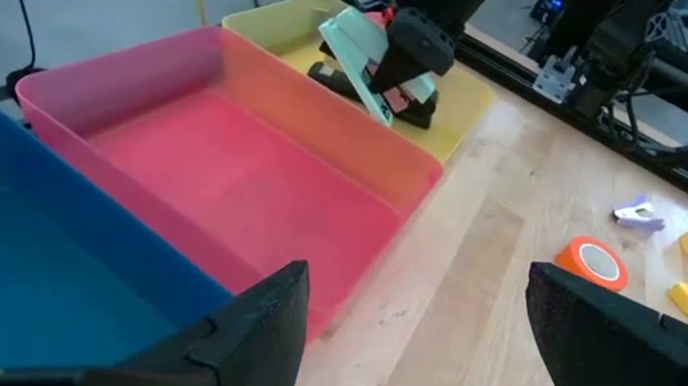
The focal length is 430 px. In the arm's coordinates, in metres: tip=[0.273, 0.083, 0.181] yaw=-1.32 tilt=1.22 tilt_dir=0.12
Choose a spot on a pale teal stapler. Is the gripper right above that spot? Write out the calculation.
Pale teal stapler: at (354, 46)
Where the gripper would land: below the image
Offset right in the image ≈ -0.004 m
Offset up in the image ≈ 0.338 m
Image right, in the arm's axes = (cos(yaw), sin(yaw)) = (cos(-1.32), sin(-1.32)) = (0.248, -0.969)
Image up, in the arm's axes = (-sin(yaw), cos(yaw)) = (0.969, 0.248)
Move = offset right × image right + offset up × image up = -0.004 × (0.248, -0.969) + 0.338 × (0.969, 0.248) = (0.327, 0.088) m
Goal = tip + move = (0.273, 0.083) + (0.327, 0.088) = (0.600, 0.171) m
Distance to move = √(0.327² + 0.088²) = 0.339 m
Lined up (within 0.02 m)? 0.339 ≥ 0.02, so no
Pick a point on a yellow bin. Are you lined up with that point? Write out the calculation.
Yellow bin: at (469, 112)
Where the gripper would land: below the image
Offset right in the image ≈ 0.155 m
Offset up in the image ≈ 0.393 m
Image right, in the arm's axes = (cos(yaw), sin(yaw)) = (cos(-1.32), sin(-1.32)) = (0.248, -0.969)
Image up, in the arm's axes = (-sin(yaw), cos(yaw)) = (0.969, 0.248)
Move = offset right × image right + offset up × image up = 0.155 × (0.248, -0.969) + 0.393 × (0.969, 0.248) = (0.419, -0.053) m
Goal = tip + move = (0.273, 0.083) + (0.419, -0.053) = (0.692, 0.030) m
Distance to move = √(0.419² + (-0.053)²) = 0.422 m
Lined up (within 0.02 m)? 0.422 ≥ 0.02, so no
